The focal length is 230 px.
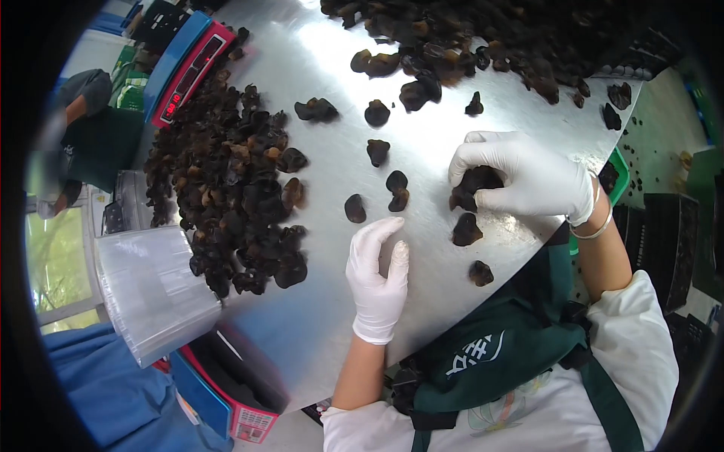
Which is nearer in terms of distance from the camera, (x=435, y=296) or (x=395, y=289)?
(x=395, y=289)

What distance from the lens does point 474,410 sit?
18.5 cm

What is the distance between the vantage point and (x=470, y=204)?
20.8 centimetres

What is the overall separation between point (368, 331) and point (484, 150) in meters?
0.232

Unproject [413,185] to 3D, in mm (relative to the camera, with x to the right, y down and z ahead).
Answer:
(43, -56, 285)

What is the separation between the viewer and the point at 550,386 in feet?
0.496

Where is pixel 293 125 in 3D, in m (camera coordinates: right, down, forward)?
(-0.134, -0.163, 0.320)

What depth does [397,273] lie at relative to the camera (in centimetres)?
24.1

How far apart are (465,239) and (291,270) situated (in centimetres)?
23.9

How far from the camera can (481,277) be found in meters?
0.257

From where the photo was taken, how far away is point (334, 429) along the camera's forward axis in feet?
0.728

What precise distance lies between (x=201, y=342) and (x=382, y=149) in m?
0.588

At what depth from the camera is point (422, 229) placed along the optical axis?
29.0 cm

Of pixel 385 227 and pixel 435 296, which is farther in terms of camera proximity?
pixel 435 296

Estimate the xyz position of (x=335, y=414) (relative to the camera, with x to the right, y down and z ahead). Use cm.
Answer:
(-6.3, 27.1, 25.5)

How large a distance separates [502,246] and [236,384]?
61.7cm

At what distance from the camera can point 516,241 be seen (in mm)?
262

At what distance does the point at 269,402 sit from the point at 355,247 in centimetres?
46.7

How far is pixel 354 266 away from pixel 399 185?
110 mm

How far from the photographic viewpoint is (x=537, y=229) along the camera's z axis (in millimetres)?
255
